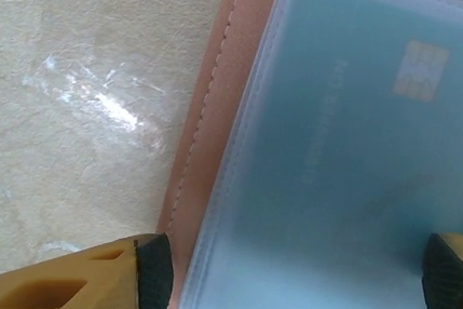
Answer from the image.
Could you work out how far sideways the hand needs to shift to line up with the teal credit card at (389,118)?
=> With respect to the gripper tips, the lateral displacement of the teal credit card at (389,118) is 2 centimeters right.
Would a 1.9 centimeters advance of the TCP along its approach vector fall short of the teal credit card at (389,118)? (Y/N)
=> N.
